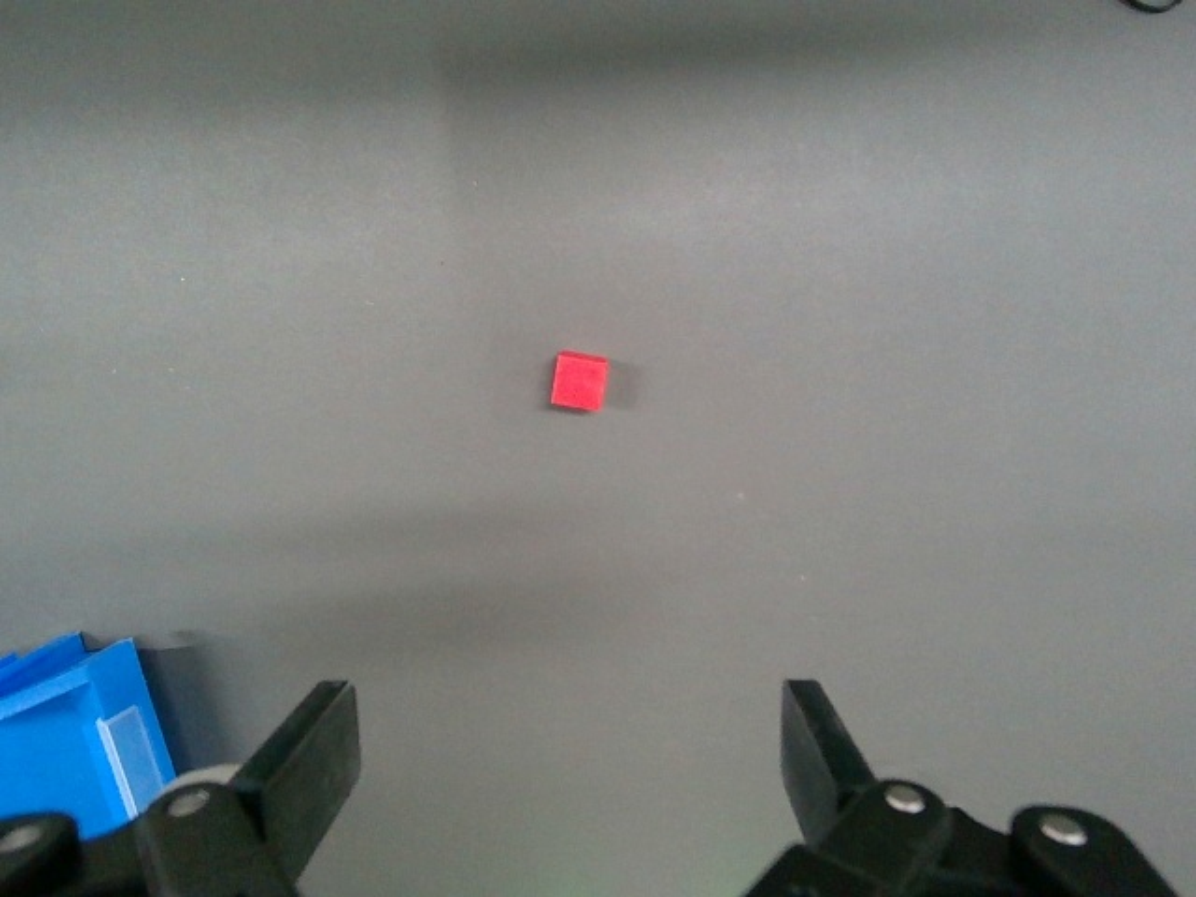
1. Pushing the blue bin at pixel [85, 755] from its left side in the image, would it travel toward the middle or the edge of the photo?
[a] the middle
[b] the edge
[a] the middle
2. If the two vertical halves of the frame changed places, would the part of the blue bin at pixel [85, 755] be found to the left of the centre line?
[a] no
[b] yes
[a] no
